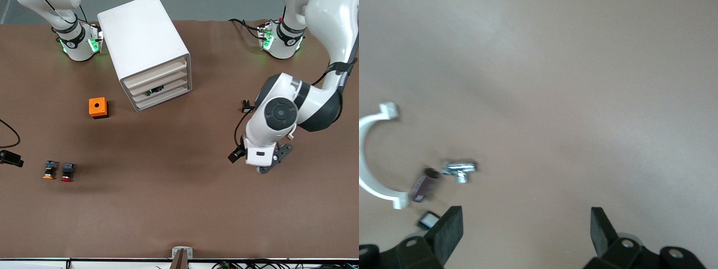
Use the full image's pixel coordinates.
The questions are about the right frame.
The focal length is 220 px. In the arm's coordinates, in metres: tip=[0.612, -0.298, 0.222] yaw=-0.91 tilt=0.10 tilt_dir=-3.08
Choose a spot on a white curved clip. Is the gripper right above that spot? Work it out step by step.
White curved clip: at (363, 174)
Spot straight below the gripper: (541, 150)
Offset right in the picture ≈ -0.341 m
Offset up in the picture ≈ -0.046 m
Picture right, in the arm's axes = (cos(yaw), sin(yaw)) = (cos(-0.91), sin(-0.91)) = (0.614, -0.790)
Picture up, in the arm's axes = (-sin(yaw), cos(yaw)) = (0.790, 0.614)
Move = offset right × picture right + offset up × picture up = -0.341 × (0.614, -0.790) + (-0.046) × (0.790, 0.614) = (-0.246, 0.241) m
New position = tip + move = (0.612, -0.298) + (-0.246, 0.241) = (0.366, -0.057) m
Length of the move = √((-0.246)² + 0.241²) = 0.344 m
Lined up (within 0.02 m)? 0.344 ≥ 0.02, so no
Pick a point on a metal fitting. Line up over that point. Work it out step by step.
Metal fitting: at (460, 168)
Spot straight below the gripper: (541, 150)
Offset right in the picture ≈ -0.145 m
Offset up in the picture ≈ -0.029 m
Picture right, in the arm's axes = (cos(yaw), sin(yaw)) = (cos(-0.91), sin(-0.91)) = (0.614, -0.790)
Picture up, in the arm's axes = (-sin(yaw), cos(yaw)) = (0.790, 0.614)
Move = offset right × picture right + offset up × picture up = -0.145 × (0.614, -0.790) + (-0.029) × (0.790, 0.614) = (-0.112, 0.097) m
New position = tip + move = (0.612, -0.298) + (-0.112, 0.097) = (0.500, -0.201) m
Length of the move = √((-0.112)² + 0.097²) = 0.148 m
Lined up already (within 0.02 m)? 0.148 ≥ 0.02, so no
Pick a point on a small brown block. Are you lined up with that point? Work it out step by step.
Small brown block: at (424, 185)
Spot straight below the gripper: (541, 150)
Offset right in the picture ≈ -0.213 m
Offset up in the picture ≈ -0.059 m
Picture right, in the arm's axes = (cos(yaw), sin(yaw)) = (cos(-0.91), sin(-0.91)) = (0.614, -0.790)
Picture up, in the arm's axes = (-sin(yaw), cos(yaw)) = (0.790, 0.614)
Move = offset right × picture right + offset up × picture up = -0.213 × (0.614, -0.790) + (-0.059) × (0.790, 0.614) = (-0.177, 0.132) m
New position = tip + move = (0.612, -0.298) + (-0.177, 0.132) = (0.435, -0.166) m
Length of the move = √((-0.177)² + 0.132²) = 0.221 m
Lined up (within 0.02 m)? 0.221 ≥ 0.02, so no
